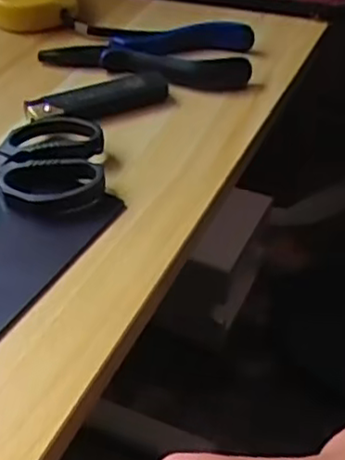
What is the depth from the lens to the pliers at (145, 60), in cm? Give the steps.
Opposite edges: (37, 54), (246, 53)
Physical size parallel to the image plane: about 12.4 cm
Apparent size = sqrt((246 - 37)^2 + (54 - 53)^2) = 209 px
Focal length: about 670 px
Distance from the camera = focal length * physical size / apparent size = 670 * 12.4 / 209 = 39.8 cm
